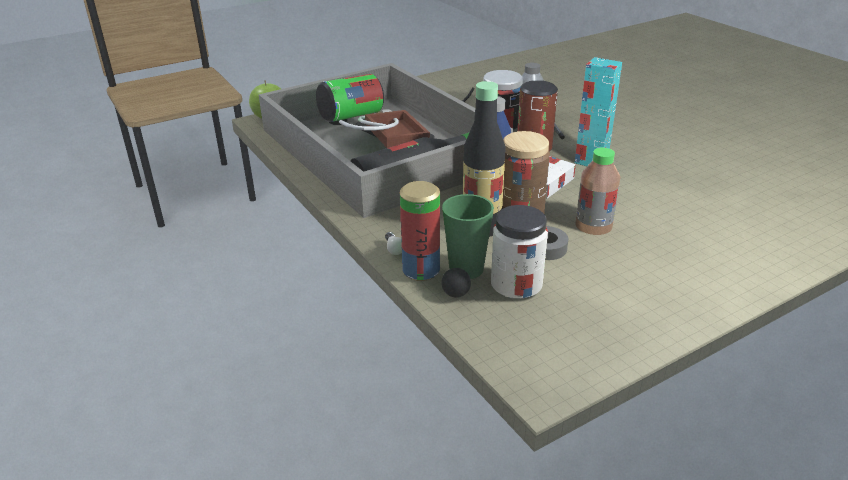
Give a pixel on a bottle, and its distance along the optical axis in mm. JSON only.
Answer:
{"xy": [598, 194], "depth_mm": 1048}

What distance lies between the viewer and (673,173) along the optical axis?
1245 millimetres

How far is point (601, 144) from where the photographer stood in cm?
123.4

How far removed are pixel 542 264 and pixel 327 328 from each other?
147.4 cm

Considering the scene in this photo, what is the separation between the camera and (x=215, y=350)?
2233 millimetres

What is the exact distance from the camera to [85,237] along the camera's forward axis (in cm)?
278.1

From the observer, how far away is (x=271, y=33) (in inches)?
192.01

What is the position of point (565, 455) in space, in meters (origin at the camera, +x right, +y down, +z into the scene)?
(0.372, 0.567, 1.878)

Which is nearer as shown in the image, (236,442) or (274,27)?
(236,442)

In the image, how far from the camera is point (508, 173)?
3.475 ft

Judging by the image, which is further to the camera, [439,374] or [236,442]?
[439,374]

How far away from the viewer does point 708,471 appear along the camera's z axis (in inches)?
72.03

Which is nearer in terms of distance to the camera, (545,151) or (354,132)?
(545,151)

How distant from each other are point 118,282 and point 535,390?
2101mm

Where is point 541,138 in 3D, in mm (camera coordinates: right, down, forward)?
(175, -151, 1062)

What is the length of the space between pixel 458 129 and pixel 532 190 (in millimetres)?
334

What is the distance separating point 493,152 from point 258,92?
0.61 meters

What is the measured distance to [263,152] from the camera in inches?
52.59
